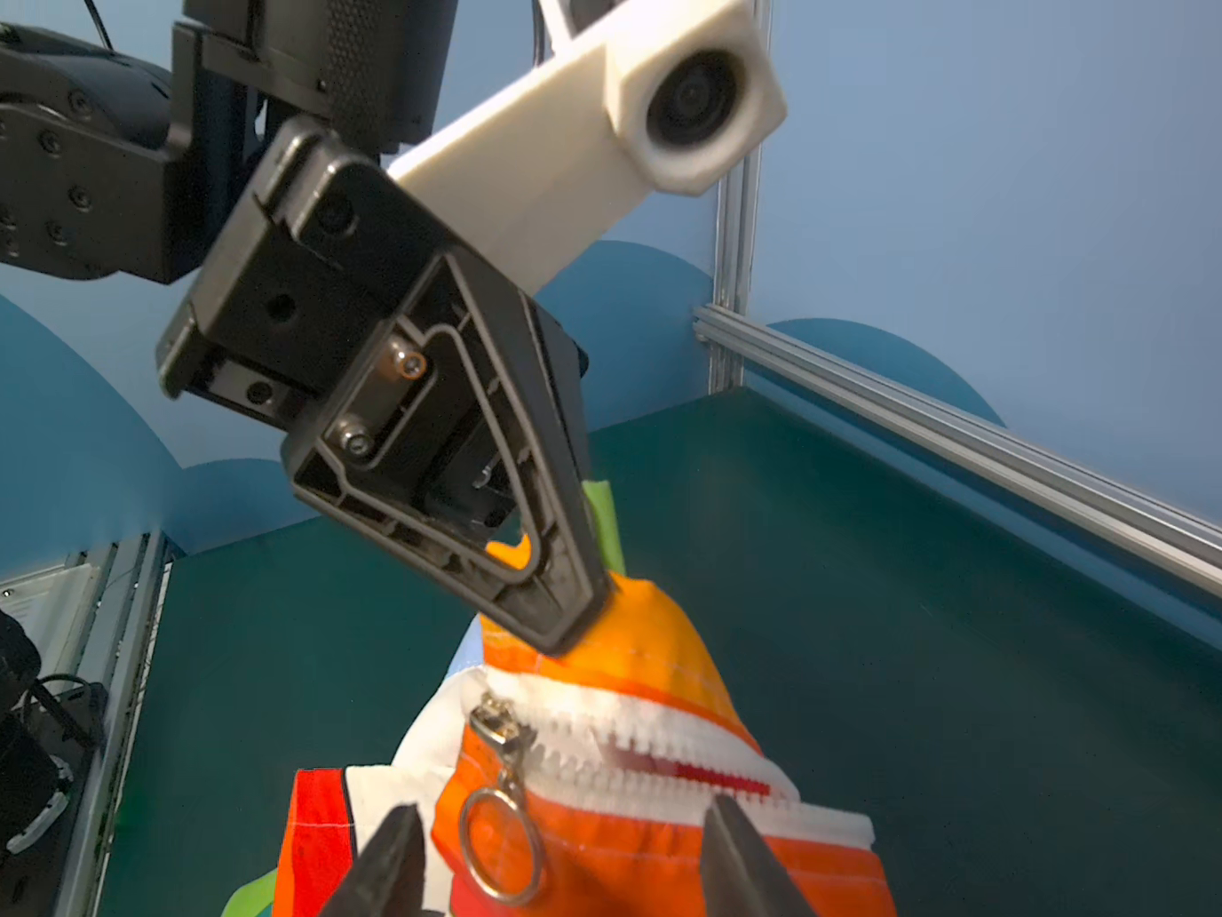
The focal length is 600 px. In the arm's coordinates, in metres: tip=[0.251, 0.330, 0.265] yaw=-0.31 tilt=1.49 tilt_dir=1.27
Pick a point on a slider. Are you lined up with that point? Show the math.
Slider: pixel (497, 721)
Where the gripper would land if lowered vertically: (546, 847)
Offset right in the image ≈ -0.009 m
Offset up in the image ≈ 0.017 m
Image right, in the arm's axes = (cos(yaw), sin(yaw)) = (cos(-0.31), sin(-0.31)) = (0.952, -0.305)
Image up, in the arm's axes = (-sin(yaw), cos(yaw)) = (0.305, 0.952)
Move = offset right × image right + offset up × image up = -0.009 × (0.952, -0.305) + 0.017 × (0.305, 0.952) = (-0.003, 0.019) m
Target = tip + move = (0.251, 0.330) + (-0.003, 0.019) = (0.248, 0.349) m
Length of the move = √((-0.003)² + 0.019²) = 0.019 m
Lined up (within 0.02 m)? 0.019 < 0.02, so yes
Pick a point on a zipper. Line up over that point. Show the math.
Zipper: pixel (644, 747)
Where the gripper would land if lowered vertically: (546, 847)
Offset right in the image ≈ 0.017 m
Offset up in the image ≈ 0.011 m
Image right, in the arm's axes = (cos(yaw), sin(yaw)) = (cos(-0.31), sin(-0.31)) = (0.952, -0.305)
Image up, in the arm's axes = (-sin(yaw), cos(yaw)) = (0.305, 0.952)
Move = offset right × image right + offset up × image up = 0.017 × (0.952, -0.305) + 0.011 × (0.305, 0.952) = (0.020, 0.005) m
Target = tip + move = (0.251, 0.330) + (0.020, 0.005) = (0.271, 0.335) m
Length of the move = √(0.020² + 0.005²) = 0.021 m
Already lined up (within 0.02 m)? 0.021 ≥ 0.02, so no
